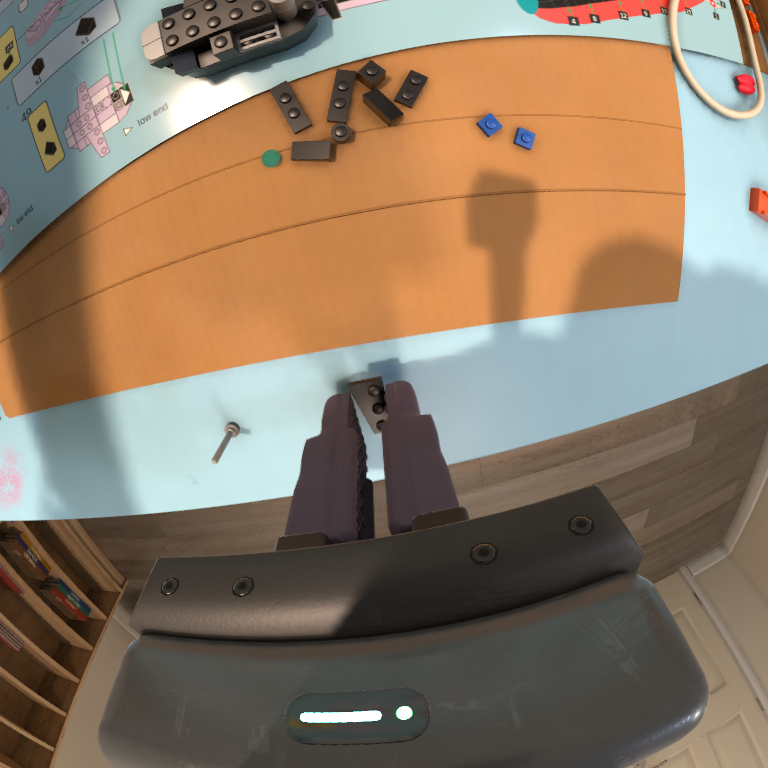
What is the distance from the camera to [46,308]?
144 mm

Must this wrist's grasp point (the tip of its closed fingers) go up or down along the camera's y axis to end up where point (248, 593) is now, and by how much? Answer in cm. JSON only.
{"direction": "down", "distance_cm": 2.4}

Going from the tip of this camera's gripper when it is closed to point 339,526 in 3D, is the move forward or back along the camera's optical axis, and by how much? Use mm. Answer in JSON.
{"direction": "back", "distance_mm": 70}

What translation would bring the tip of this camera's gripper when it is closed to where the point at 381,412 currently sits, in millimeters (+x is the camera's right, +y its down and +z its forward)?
(3, -2, -6)

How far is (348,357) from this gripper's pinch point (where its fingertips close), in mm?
32

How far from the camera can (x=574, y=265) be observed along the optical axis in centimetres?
15.1

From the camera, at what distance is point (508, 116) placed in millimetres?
124

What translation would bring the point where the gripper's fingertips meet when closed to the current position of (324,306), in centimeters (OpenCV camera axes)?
(-2.2, -4.7, 0.3)

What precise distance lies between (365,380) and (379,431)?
0.075 feet

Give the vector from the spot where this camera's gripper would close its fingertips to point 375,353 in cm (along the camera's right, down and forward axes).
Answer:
(0.0, -2.7, 1.4)

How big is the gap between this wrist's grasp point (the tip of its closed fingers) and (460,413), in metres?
0.051

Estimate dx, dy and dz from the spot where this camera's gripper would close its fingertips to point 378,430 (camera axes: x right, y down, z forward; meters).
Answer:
(0.001, 0.005, 0.000)

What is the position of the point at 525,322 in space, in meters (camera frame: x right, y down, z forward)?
(0.066, -0.028, 0.164)

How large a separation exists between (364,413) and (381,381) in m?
0.015

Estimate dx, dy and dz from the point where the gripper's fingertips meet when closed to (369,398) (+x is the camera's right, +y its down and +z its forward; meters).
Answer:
(-0.002, -0.008, -0.007)

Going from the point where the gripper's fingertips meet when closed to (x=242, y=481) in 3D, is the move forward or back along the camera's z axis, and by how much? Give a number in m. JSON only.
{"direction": "forward", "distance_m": 0.041}

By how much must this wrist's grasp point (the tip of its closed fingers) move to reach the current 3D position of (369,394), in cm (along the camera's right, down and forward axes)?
(-0.2, -1.0, -0.9)

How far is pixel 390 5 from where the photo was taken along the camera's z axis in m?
0.096

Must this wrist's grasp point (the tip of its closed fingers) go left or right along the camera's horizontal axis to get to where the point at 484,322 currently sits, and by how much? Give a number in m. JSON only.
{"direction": "right", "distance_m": 0.048}
